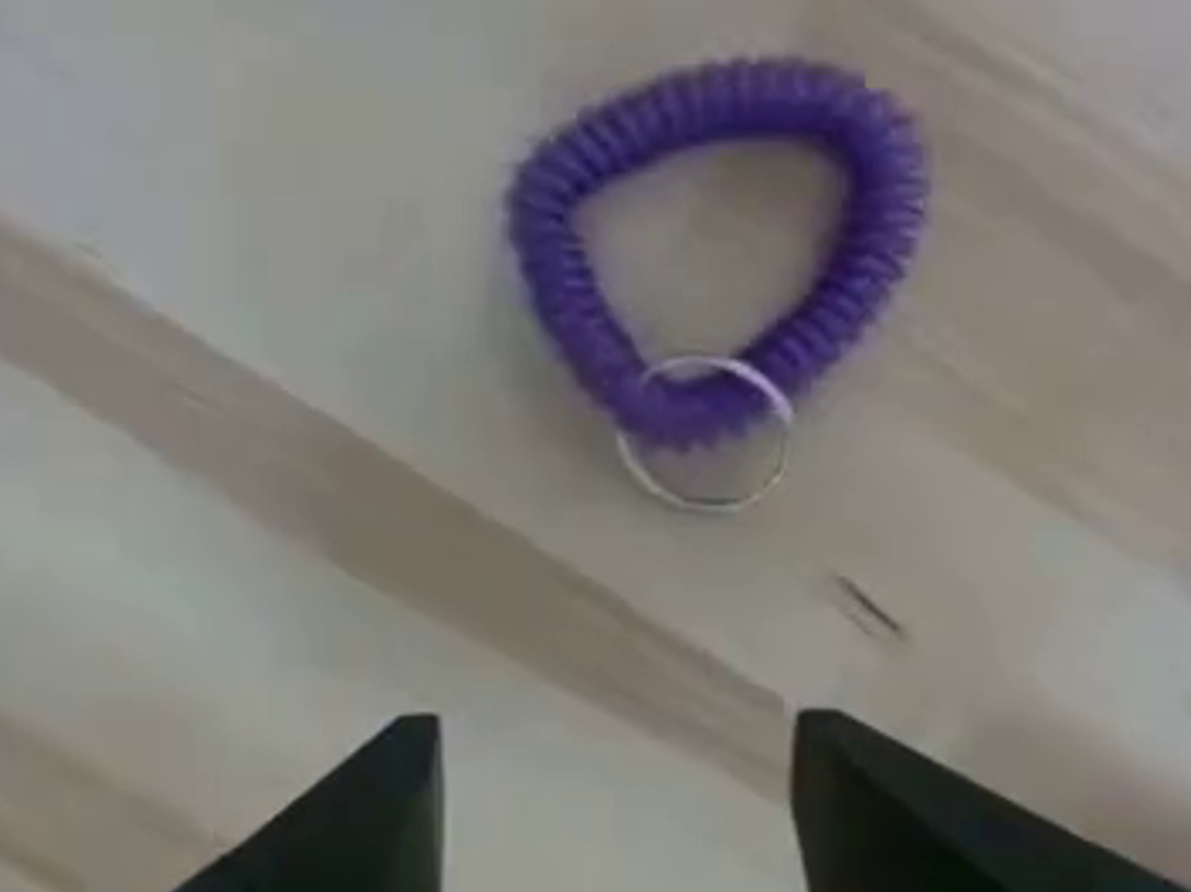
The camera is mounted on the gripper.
| width across the coiled purple keychain seen at <748, 100> (centimetres) | 4.9 |
